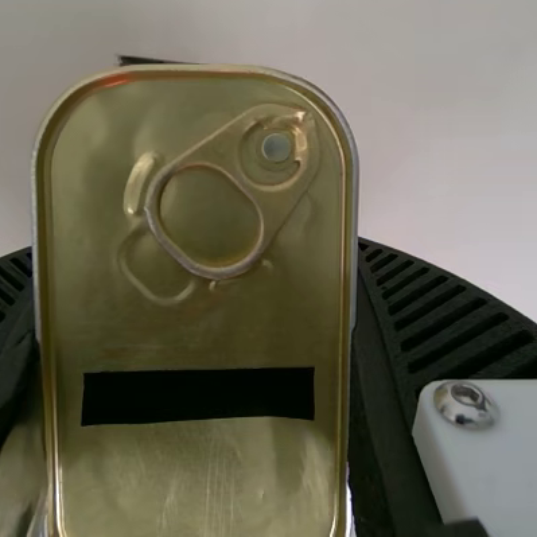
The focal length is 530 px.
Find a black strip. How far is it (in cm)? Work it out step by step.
Position in the image: (199, 397)
Opposite edges: (83, 399), (314, 392)
Size in the image = √((314 - 83)² + (399 - 392)²) = 231 px
Actual size ≈ 4.1 cm
Depth = focal length · actual size / size in the image = 530 · 4.1 / 231 = 9.4 cm
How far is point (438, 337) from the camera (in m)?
0.086
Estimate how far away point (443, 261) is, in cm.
22.3
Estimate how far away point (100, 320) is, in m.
0.091
